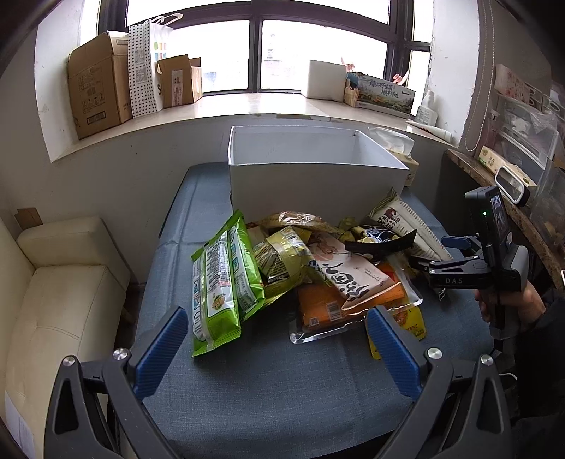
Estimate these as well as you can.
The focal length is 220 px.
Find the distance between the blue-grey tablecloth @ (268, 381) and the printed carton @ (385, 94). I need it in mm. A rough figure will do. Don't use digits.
One thousand nineteen millimetres
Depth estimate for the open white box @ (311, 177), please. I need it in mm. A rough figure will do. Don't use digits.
Two hundred eighty-nine millimetres
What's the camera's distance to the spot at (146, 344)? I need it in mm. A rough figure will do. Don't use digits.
Seventy-two millimetres
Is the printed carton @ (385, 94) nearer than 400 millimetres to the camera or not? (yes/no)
No
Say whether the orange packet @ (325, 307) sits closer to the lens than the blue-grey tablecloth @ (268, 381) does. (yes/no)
No
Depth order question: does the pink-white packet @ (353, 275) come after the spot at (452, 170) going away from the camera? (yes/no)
No
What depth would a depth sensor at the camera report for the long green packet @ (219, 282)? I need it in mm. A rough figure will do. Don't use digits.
Two hundred seventeen millimetres
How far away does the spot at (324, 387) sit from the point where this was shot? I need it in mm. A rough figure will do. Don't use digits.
One hundred eighty-nine millimetres
